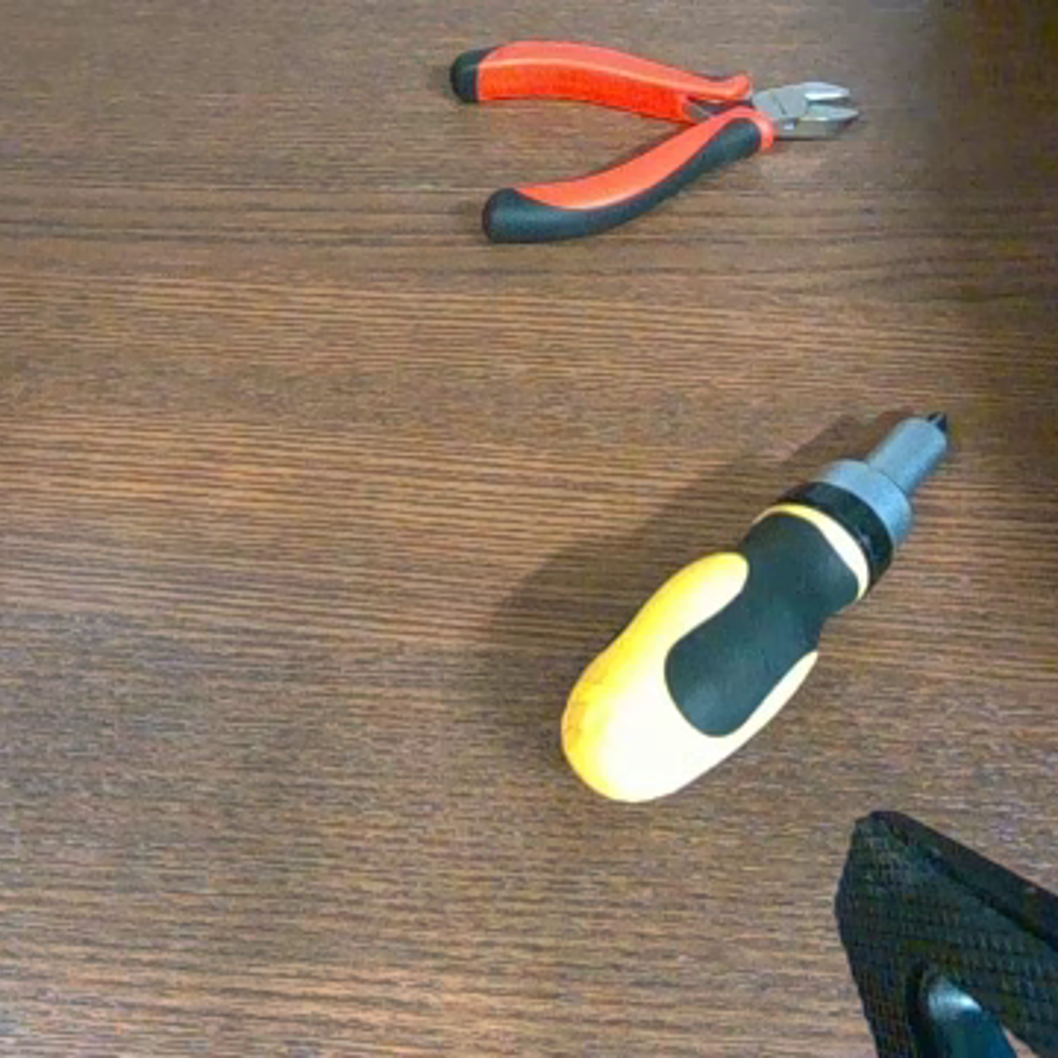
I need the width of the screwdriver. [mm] 24
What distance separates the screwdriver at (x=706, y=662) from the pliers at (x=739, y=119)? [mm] 164
